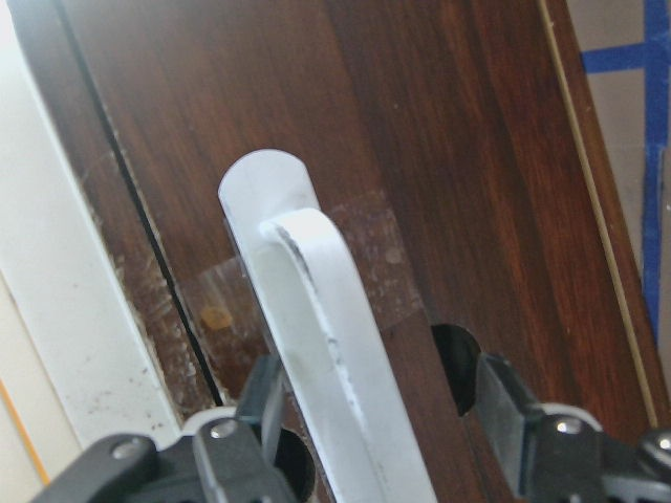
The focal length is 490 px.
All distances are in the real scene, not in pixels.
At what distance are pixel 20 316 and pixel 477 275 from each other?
15.7 centimetres

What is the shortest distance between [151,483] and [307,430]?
74 millimetres

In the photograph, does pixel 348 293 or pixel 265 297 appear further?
pixel 265 297

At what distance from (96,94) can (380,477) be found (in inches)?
5.37

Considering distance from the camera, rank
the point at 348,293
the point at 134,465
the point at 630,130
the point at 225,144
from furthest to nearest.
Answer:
the point at 630,130 > the point at 225,144 > the point at 348,293 > the point at 134,465

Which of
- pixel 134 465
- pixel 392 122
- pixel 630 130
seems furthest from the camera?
pixel 630 130

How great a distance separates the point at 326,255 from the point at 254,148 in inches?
1.95

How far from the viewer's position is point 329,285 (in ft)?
0.428

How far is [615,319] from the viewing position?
0.223 m

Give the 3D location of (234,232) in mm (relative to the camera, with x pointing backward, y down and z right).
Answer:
(-153, -5, -34)

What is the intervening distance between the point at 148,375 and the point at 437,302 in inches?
4.15

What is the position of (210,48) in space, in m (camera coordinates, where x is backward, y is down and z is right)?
(-0.153, -0.063, -0.042)

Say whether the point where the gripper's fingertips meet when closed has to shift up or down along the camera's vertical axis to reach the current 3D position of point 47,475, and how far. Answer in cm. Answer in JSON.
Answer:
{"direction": "down", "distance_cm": 2.9}

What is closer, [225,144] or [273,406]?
[273,406]

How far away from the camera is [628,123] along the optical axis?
20.4 centimetres

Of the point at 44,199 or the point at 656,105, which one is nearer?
the point at 44,199

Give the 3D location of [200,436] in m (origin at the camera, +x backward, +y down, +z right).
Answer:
(-0.102, 0.039, -0.030)

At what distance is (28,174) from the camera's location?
0.464 ft

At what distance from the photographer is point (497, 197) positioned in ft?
0.652

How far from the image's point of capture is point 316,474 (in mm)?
167

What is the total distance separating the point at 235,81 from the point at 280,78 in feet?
0.049

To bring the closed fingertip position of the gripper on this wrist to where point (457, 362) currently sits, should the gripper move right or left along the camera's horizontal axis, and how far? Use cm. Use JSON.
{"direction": "right", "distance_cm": 3.3}

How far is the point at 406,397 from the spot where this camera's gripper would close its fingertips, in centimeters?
3.0

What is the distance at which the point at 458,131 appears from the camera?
7.53 inches

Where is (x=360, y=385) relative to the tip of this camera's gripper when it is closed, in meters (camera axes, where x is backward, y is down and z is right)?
(0.025, -0.002, -0.007)

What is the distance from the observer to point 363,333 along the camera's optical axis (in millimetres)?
134

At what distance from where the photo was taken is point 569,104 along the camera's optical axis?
0.211m
